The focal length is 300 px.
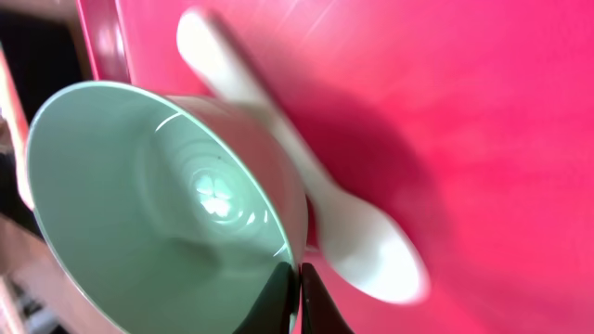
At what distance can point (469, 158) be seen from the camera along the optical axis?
0.331ft

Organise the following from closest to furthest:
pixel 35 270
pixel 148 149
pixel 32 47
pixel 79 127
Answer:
pixel 79 127 → pixel 148 149 → pixel 32 47 → pixel 35 270

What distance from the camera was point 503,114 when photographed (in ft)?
0.30

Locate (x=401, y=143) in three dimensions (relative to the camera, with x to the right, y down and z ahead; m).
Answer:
(0.040, -0.008, 0.112)

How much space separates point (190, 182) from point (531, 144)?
13.5cm

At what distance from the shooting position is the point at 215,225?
152mm

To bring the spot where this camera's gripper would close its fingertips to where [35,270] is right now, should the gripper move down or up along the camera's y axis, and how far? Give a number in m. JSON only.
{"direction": "down", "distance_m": 0.136}

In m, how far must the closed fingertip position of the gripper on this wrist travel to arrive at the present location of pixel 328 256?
0.05

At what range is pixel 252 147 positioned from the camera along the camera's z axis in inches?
3.86

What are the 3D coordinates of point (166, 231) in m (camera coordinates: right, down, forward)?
(-0.064, 0.033, 0.151)

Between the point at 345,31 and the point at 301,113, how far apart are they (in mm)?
38

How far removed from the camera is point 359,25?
0.351ft

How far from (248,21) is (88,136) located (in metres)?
0.08

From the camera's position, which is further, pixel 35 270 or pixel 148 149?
pixel 35 270

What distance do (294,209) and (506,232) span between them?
0.07 m

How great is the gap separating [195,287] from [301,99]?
10.0cm

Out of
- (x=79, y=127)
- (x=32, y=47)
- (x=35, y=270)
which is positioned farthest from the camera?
(x=35, y=270)

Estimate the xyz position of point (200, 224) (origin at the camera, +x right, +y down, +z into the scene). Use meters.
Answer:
(-0.048, 0.029, 0.152)

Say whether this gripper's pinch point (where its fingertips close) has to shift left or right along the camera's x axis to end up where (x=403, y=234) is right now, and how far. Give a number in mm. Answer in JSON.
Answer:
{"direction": "right", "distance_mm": 43}

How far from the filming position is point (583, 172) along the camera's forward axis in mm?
86

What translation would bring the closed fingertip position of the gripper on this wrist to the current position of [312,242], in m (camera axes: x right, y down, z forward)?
(0.009, 0.002, 0.051)

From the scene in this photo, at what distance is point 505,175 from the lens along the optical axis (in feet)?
0.32

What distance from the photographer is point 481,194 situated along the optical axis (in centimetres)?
10.2

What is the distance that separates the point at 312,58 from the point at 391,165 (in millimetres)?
53

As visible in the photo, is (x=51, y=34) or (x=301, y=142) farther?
(x=51, y=34)

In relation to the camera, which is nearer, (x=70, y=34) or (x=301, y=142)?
(x=301, y=142)

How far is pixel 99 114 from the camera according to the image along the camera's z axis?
0.365 feet
